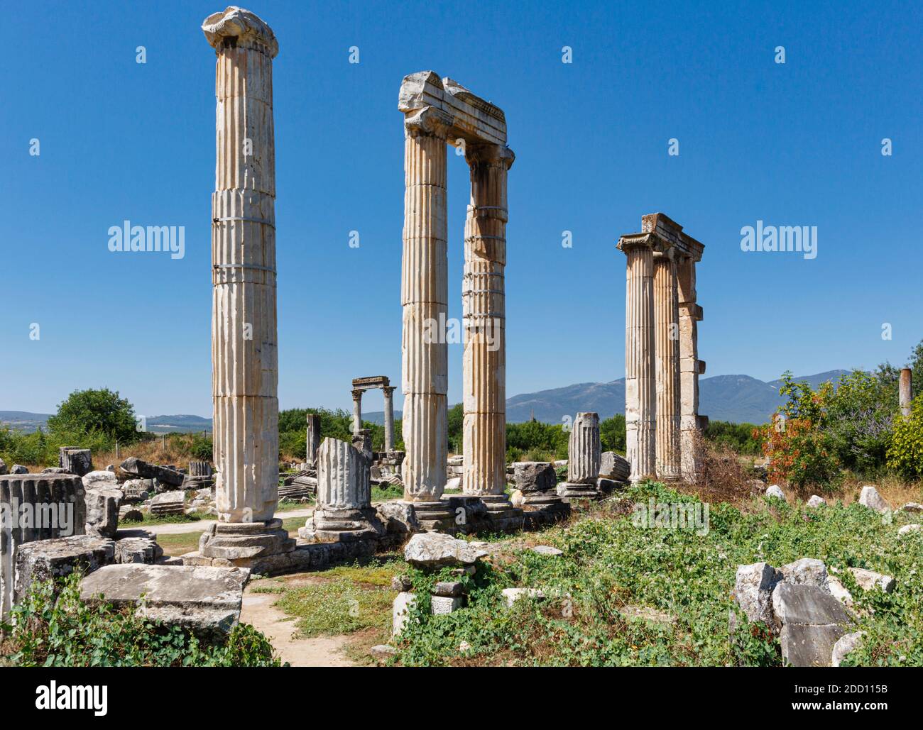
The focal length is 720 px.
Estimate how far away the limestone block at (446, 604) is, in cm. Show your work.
Opposite edges: (430, 605), (462, 605)
True size ≈ 34.0 cm
Size in pixels = 462 - 430 = 32 px
Depth = focal length · true size / size in pixels = 720 · 34.0 / 32 = 765.0 cm
